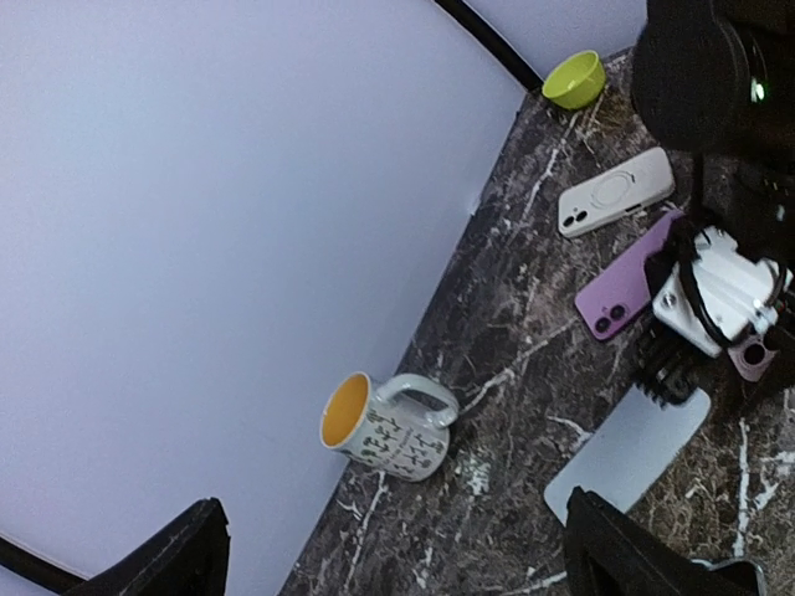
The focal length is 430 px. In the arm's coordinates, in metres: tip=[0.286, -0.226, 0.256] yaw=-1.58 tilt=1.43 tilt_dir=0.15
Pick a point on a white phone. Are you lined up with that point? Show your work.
White phone: pixel (639, 183)
Going straight down, the gripper lands at: (679, 582)
Error right in the picture ≈ 0.149 m, ignoring height (the point only appears left of the landing spot because of the viewpoint)
Error up in the picture ≈ 0.351 m
Picture right, in the arm's axes = (cos(yaw), sin(yaw)) = (cos(-1.58), sin(-1.58)) = (-0.009, -1.000)
Picture up, in the arm's axes = (-sin(yaw), cos(yaw)) = (1.000, -0.009)
Move = error right × picture right + error up × picture up = 0.149 × (-0.009, -1.000) + 0.351 × (1.000, -0.009) = (0.350, -0.152) m
Target = tip + move = (0.286, -0.226) + (0.350, -0.152) = (0.636, -0.378) m
Length of the move = √(0.350² + (-0.152)²) = 0.382 m
Lined up (within 0.02 m)? 0.382 ≥ 0.02, so no
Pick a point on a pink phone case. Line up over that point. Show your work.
Pink phone case: pixel (611, 301)
Going straight down, the gripper lands at: (679, 582)
Error right in the picture ≈ 0.046 m, ignoring height (the point only appears left of the landing spot because of the viewpoint)
Error up in the picture ≈ 0.247 m
Picture right, in the arm's axes = (cos(yaw), sin(yaw)) = (cos(-1.58), sin(-1.58)) = (-0.009, -1.000)
Picture up, in the arm's axes = (-sin(yaw), cos(yaw)) = (1.000, -0.009)
Move = error right × picture right + error up × picture up = 0.046 × (-0.009, -1.000) + 0.247 × (1.000, -0.009) = (0.247, -0.048) m
Target = tip + move = (0.286, -0.226) + (0.247, -0.048) = (0.533, -0.274) m
Length of the move = √(0.247² + (-0.048)²) = 0.252 m
Lined up to begin with (within 0.02 m)? 0.252 ≥ 0.02, so no
